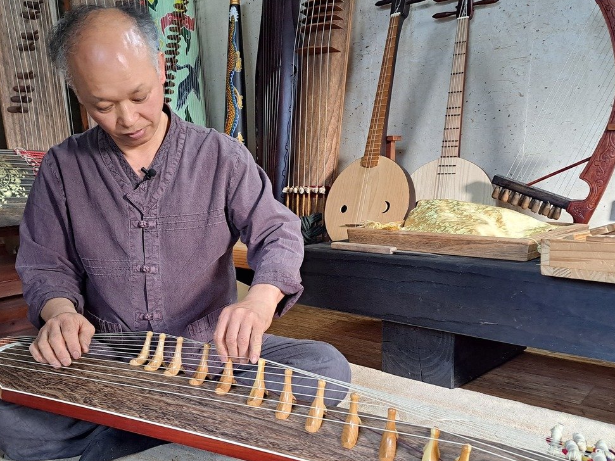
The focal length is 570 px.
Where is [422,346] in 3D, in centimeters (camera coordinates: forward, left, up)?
(178, -35, -36)

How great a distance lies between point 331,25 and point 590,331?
1.75 m

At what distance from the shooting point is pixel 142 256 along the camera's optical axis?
1.34 metres

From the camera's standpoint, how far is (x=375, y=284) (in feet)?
5.88

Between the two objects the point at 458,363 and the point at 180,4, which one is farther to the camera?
the point at 180,4

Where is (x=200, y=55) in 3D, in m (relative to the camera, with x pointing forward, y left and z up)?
(3.40, 0.64, 1.04)

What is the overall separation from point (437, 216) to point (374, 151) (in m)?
0.63

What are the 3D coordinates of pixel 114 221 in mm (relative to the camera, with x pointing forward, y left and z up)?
(1343, 465, 21)

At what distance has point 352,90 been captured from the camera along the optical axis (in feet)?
9.37

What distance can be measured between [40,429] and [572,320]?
1291mm

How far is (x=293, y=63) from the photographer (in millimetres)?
2677

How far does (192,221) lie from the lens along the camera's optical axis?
1.38 meters

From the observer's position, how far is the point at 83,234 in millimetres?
1361

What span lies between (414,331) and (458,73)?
3.71 ft

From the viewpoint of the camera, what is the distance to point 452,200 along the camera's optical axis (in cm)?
198

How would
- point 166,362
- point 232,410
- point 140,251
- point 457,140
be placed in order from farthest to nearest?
point 457,140
point 140,251
point 166,362
point 232,410

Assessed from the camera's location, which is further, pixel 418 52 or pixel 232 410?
pixel 418 52

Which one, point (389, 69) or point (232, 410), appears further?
point (389, 69)

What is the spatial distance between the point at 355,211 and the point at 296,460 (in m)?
1.66

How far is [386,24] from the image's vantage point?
2724 millimetres

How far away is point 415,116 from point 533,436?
1893 millimetres

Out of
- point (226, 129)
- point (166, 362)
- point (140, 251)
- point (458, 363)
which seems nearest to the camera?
point (166, 362)

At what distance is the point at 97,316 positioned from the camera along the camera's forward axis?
142cm
